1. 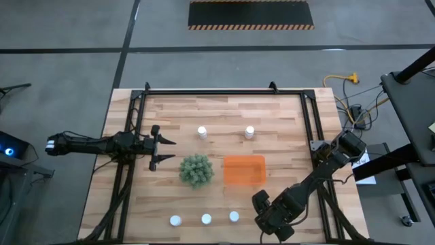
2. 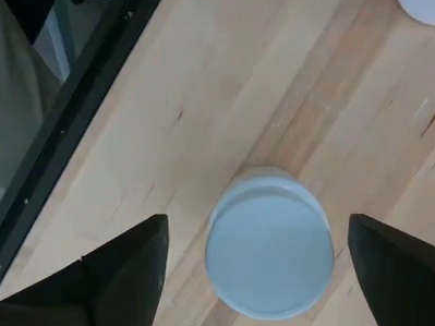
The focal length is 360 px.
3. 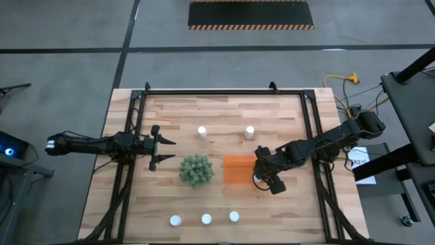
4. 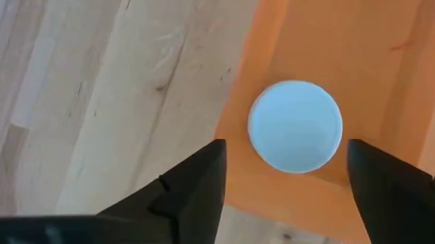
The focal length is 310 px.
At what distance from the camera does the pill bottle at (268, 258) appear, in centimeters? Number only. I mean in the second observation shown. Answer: 9.6
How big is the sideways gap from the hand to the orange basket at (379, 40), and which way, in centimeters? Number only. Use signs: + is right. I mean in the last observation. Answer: +6.1
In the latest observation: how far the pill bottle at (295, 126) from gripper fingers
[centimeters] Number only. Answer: 1.4
